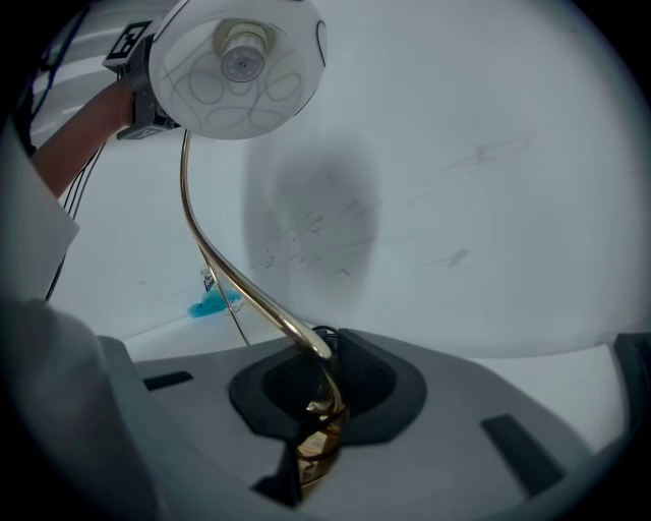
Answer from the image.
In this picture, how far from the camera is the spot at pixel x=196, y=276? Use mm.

495

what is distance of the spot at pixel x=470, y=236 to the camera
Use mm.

102

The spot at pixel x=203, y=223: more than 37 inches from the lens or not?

no

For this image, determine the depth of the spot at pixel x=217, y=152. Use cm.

45.5

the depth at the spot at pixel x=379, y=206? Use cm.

15.1

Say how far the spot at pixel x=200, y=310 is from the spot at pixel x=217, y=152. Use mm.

609

